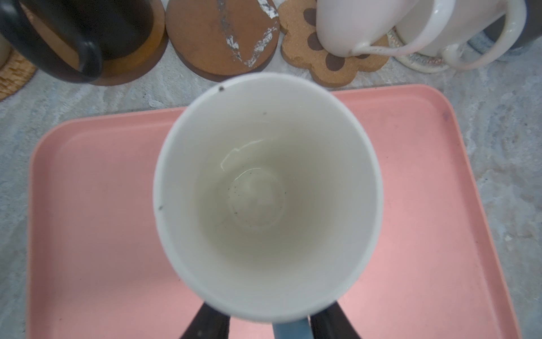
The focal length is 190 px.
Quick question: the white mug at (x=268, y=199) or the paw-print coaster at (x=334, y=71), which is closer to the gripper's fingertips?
the white mug

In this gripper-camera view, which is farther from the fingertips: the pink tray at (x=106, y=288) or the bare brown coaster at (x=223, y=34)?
the bare brown coaster

